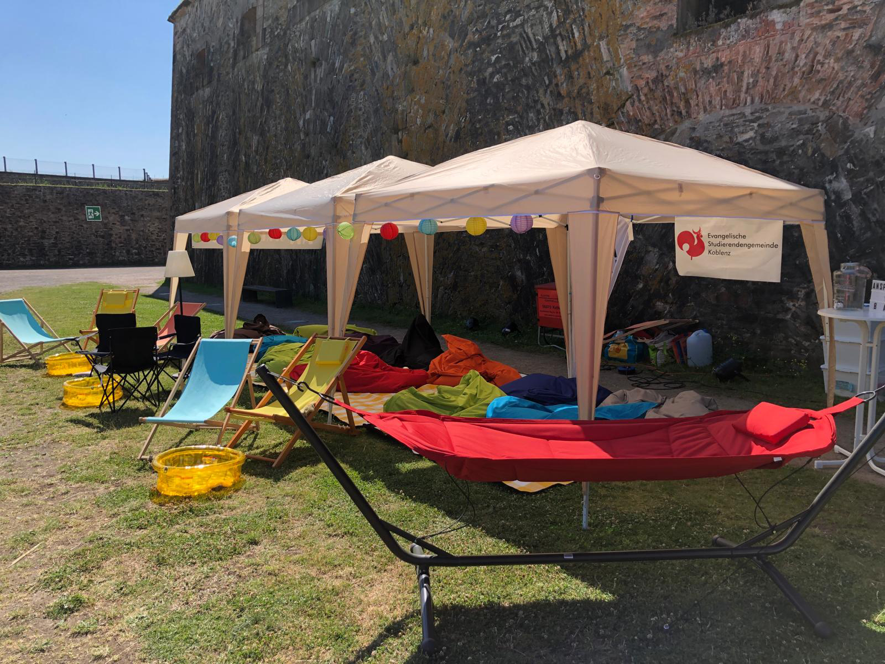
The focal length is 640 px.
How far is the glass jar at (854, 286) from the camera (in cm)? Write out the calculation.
Edge pixels: (852, 262), (852, 309)
True size ≈ 31.6 cm
Apparent size = 309 − 262 = 47 px
Distance from the camera = focal length × true size ÷ apparent size = 640 × 31.6 ÷ 47 = 430.3 cm
